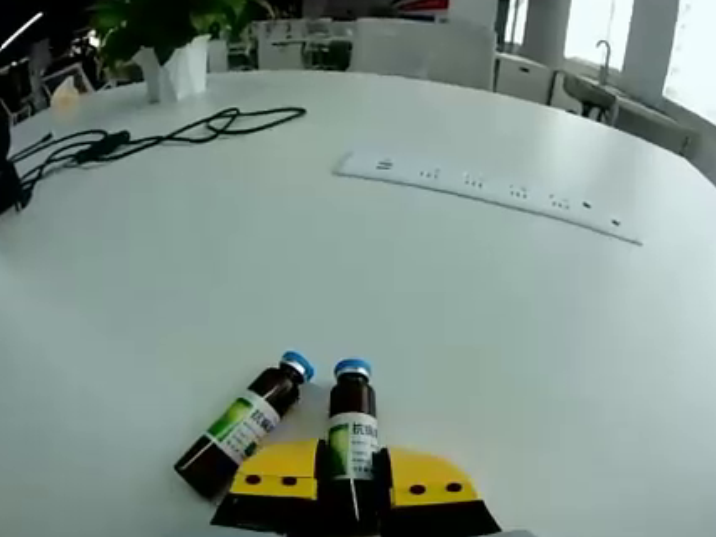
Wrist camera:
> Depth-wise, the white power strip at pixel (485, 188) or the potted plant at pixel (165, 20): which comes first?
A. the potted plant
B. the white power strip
B
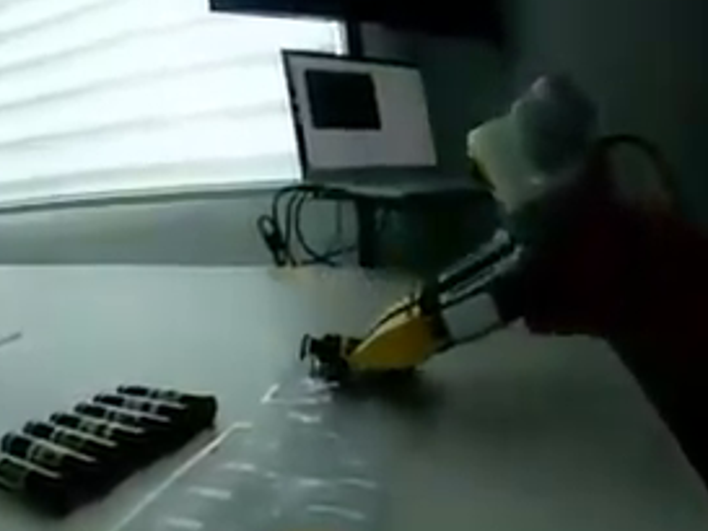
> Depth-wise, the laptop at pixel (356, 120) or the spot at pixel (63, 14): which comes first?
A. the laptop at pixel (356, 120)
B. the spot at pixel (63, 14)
A
